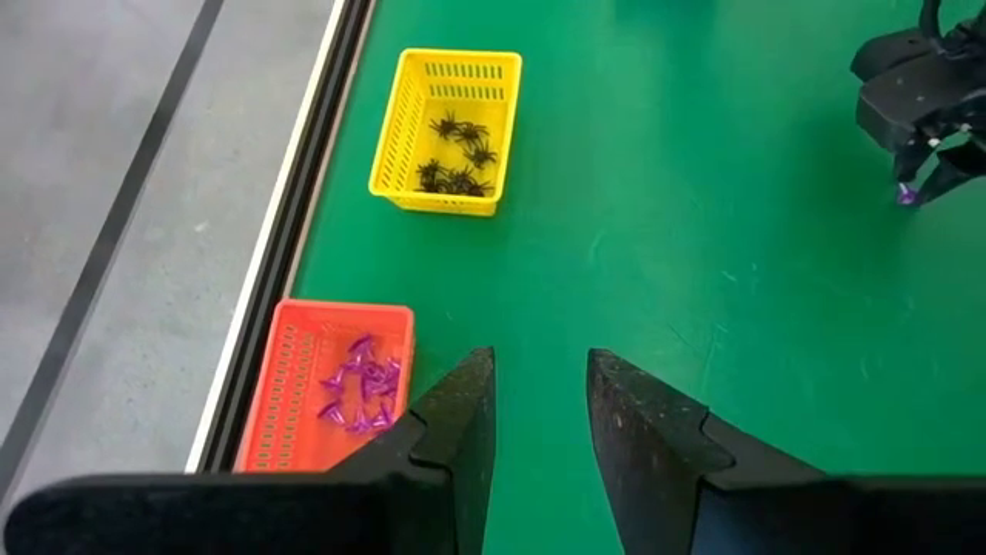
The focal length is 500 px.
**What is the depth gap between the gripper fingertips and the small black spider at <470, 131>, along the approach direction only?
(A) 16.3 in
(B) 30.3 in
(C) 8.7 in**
A

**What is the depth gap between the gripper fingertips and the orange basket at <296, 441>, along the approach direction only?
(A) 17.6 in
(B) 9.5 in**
B

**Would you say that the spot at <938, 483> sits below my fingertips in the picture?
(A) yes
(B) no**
A

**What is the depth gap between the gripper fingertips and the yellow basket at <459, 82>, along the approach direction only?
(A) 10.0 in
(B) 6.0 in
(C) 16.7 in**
C

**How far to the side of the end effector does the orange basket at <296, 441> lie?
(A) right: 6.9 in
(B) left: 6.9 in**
B

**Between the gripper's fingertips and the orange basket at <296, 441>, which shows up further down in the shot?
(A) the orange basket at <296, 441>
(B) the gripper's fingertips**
A

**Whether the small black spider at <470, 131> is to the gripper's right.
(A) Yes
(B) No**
B

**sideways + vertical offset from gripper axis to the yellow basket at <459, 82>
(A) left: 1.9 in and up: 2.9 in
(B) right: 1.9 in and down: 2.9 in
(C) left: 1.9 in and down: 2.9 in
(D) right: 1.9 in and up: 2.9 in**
A

